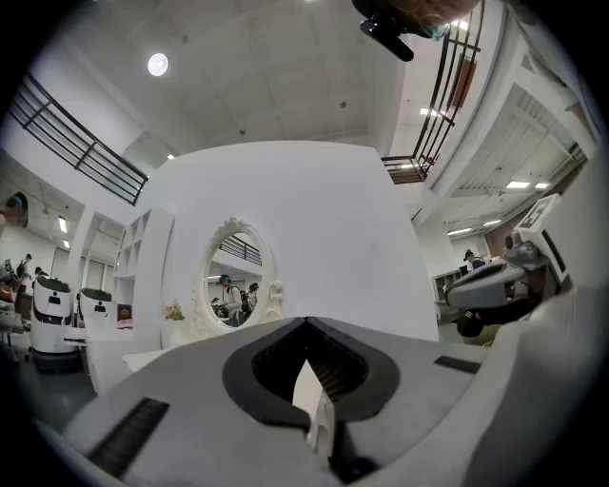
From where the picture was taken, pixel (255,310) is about 0.656 meters away.
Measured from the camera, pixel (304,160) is 1.017 meters away.
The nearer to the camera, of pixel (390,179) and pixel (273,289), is pixel (273,289).
